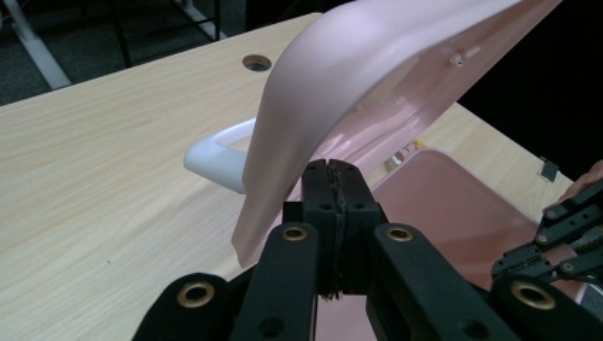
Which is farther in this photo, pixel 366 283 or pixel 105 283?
pixel 105 283

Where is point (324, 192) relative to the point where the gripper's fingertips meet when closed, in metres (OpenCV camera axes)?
(-0.002, -0.001, -0.019)

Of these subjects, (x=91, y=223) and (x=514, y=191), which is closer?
(x=91, y=223)

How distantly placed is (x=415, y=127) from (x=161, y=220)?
0.928 ft

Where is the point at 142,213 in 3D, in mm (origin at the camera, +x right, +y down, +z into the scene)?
(-170, 47, 330)

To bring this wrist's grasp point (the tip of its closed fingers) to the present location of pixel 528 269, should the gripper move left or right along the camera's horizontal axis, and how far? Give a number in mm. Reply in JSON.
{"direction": "right", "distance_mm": 162}

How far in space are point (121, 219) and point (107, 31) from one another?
1590 millimetres

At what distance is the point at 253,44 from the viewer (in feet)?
1.842

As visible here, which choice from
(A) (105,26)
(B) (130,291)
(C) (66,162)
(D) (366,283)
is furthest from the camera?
(A) (105,26)

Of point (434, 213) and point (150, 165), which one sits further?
point (150, 165)

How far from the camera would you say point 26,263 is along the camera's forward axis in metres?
0.282

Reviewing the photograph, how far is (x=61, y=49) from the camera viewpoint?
1376 mm

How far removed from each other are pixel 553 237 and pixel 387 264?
0.242 meters

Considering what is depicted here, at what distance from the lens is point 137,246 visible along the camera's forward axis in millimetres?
309

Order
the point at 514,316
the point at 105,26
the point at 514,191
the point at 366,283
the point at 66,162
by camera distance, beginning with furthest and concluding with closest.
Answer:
the point at 105,26, the point at 514,191, the point at 66,162, the point at 366,283, the point at 514,316

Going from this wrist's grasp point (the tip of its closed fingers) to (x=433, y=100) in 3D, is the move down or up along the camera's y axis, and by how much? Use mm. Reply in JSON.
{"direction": "up", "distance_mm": 73}

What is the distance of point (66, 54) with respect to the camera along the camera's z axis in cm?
136.2

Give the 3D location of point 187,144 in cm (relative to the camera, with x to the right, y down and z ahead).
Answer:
(-14.8, -3.4, 39.8)

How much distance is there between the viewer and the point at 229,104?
1.499 feet

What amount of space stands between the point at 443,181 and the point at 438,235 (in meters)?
0.071

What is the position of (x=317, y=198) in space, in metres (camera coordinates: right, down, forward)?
(0.005, 0.008, 0.091)

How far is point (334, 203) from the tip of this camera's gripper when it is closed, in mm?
25

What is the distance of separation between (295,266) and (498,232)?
0.288 m

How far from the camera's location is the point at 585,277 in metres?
0.215

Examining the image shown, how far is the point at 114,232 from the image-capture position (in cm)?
31.3

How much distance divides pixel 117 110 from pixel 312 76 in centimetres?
41.7

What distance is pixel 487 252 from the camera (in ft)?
0.988
